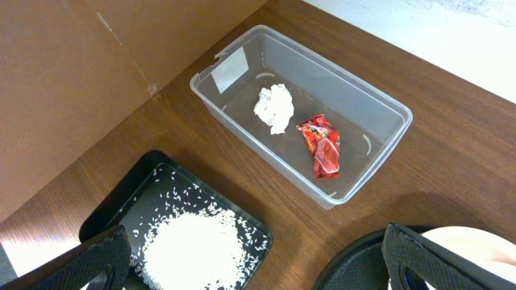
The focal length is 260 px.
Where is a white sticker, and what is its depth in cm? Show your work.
Pixel: (231, 68)
Endpoints: (215, 83), (245, 56)
Apparent size = √((245 - 215)² + (83 - 56)²) = 40 px
True size ≈ 7.8 cm
Distance from the camera = focal length × true size / apparent size = 260 × 7.8 / 40 = 50.7 cm
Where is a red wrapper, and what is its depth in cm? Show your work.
Pixel: (321, 135)
Endpoints: (313, 118), (335, 177)
Apparent size = √((335 - 313)² + (177 - 118)²) = 63 px
True size ≈ 11.1 cm
Distance from the camera = focal length × true size / apparent size = 260 × 11.1 / 63 = 45.8 cm
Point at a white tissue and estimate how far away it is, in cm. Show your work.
Pixel: (275, 107)
Endpoints: (255, 113), (293, 105)
Apparent size = √((293 - 255)² + (113 - 105)²) = 39 px
True size ≈ 7.4 cm
Distance from the camera = focal length × true size / apparent size = 260 × 7.4 / 39 = 49.3 cm
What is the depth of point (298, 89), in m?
0.533
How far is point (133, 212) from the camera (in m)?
0.454
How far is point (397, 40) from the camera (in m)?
0.557
